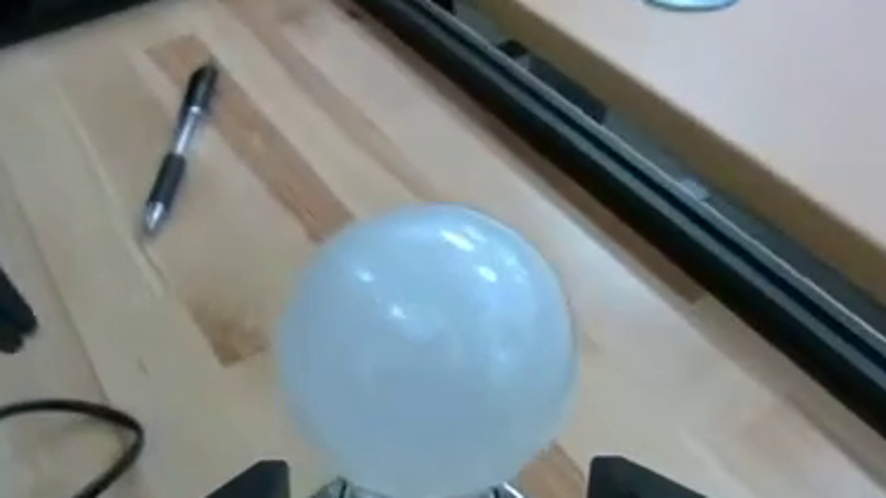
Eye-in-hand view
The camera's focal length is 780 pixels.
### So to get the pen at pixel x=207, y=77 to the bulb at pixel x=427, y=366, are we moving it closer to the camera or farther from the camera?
closer

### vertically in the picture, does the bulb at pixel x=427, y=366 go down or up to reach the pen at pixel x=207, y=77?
up

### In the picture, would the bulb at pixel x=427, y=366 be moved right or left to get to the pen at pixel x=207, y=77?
left

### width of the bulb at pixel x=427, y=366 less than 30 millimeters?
nope

